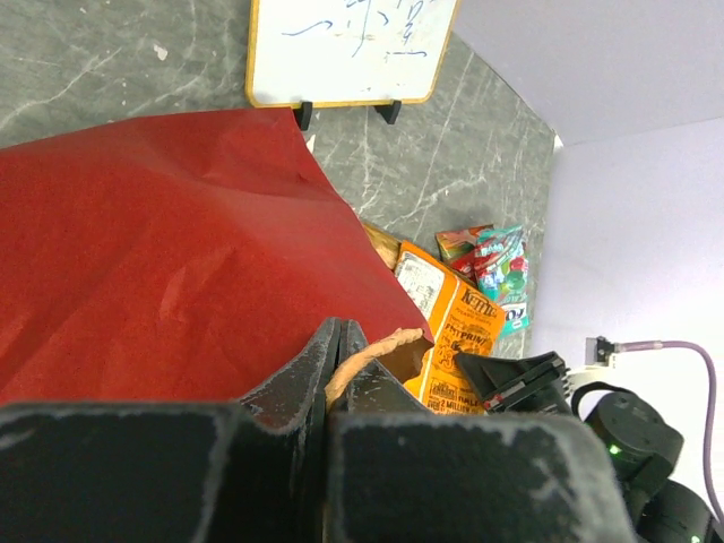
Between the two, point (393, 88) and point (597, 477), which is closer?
point (597, 477)

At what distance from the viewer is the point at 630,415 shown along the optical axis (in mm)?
421

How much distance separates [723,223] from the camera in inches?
29.36

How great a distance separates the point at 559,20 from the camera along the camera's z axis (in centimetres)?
64.7

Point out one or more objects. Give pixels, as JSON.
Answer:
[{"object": "paper bag", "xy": [147, 249]}]

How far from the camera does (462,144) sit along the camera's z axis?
72.2 cm

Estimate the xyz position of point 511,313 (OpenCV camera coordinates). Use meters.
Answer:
(0.229, 0.060, 0.670)

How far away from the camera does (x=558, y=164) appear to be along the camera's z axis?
0.99 meters

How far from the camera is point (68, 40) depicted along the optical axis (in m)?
0.35

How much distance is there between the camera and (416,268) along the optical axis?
1.884 ft

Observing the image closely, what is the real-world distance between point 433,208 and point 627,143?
0.51 m

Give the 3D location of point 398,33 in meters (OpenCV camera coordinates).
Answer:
(0.044, -0.283, 0.515)

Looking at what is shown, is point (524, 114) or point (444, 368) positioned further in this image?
point (524, 114)

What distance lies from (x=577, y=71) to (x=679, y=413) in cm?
60.3

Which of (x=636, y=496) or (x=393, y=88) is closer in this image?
(x=636, y=496)

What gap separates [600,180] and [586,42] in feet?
1.07

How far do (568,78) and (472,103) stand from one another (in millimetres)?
191

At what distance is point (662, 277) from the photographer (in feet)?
2.60
